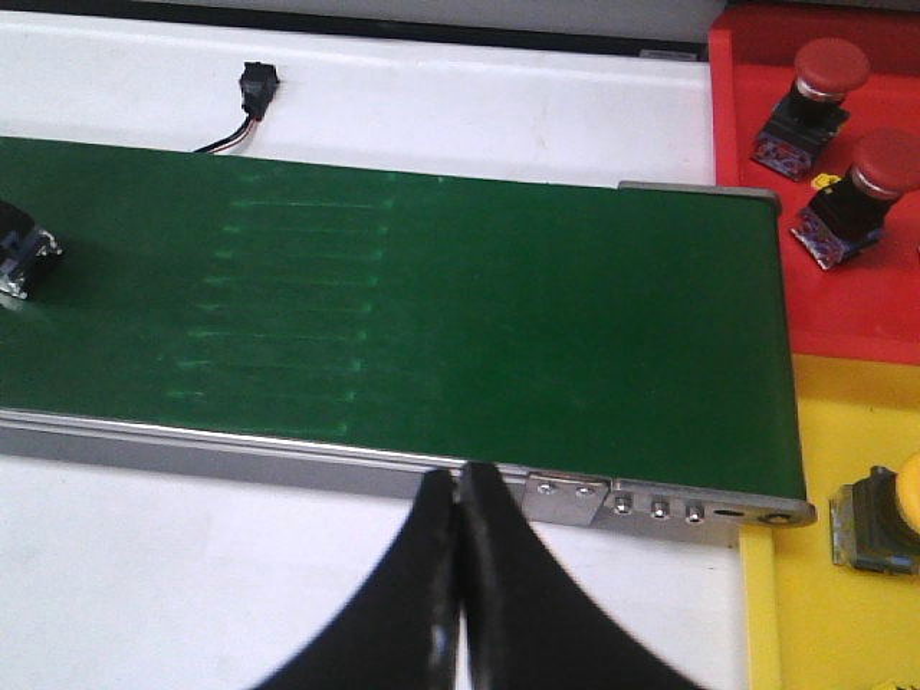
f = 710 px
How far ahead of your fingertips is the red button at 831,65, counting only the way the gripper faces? about 30.8 cm
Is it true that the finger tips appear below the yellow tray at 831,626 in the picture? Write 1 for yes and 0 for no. 0
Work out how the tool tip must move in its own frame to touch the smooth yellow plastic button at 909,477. right: 17.2 cm / down: 8.1 cm / forward: 14.3 cm
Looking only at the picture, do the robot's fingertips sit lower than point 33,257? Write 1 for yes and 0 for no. 1
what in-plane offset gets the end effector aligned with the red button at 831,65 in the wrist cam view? right: 19.4 cm / up: 6.9 cm
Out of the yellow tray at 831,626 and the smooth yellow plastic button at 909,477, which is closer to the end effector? the smooth yellow plastic button
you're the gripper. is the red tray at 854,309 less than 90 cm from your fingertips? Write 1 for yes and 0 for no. 1
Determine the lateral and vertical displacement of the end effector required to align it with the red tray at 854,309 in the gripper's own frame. right: 21.6 cm / down: 5.8 cm
